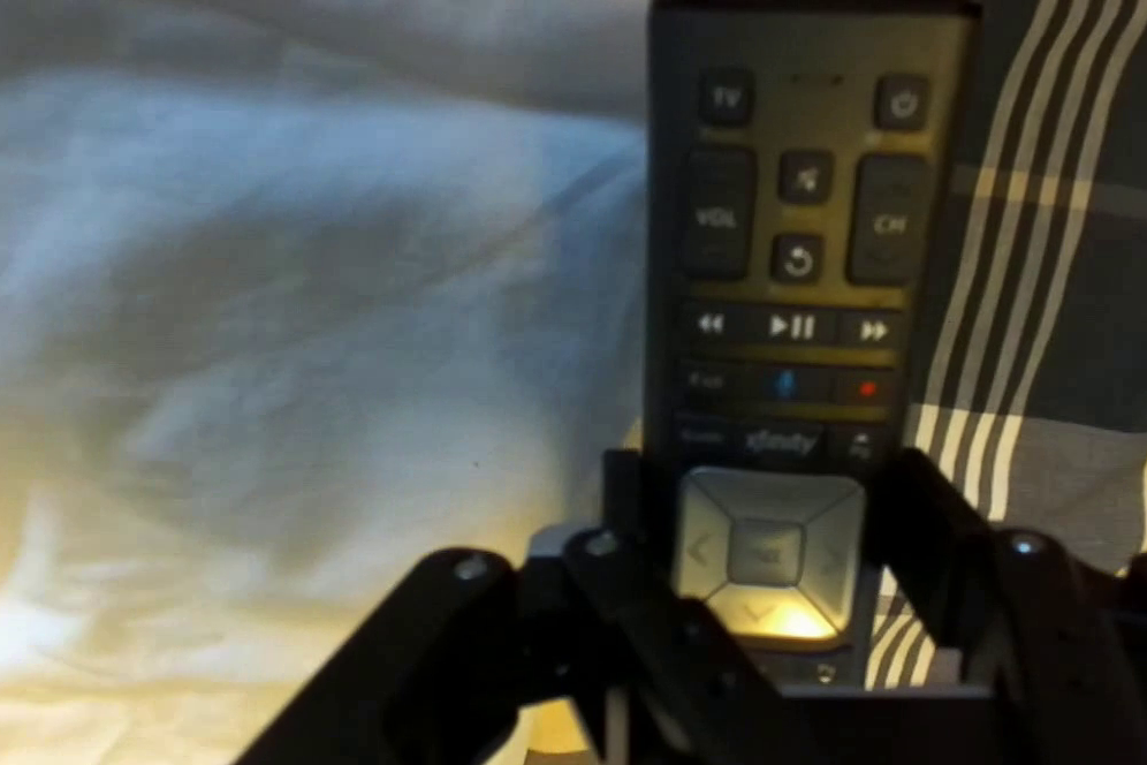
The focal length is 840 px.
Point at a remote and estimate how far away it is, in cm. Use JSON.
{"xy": [799, 96], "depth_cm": 12.8}
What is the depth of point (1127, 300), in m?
0.29
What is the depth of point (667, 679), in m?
0.09
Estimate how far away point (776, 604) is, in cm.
15.7
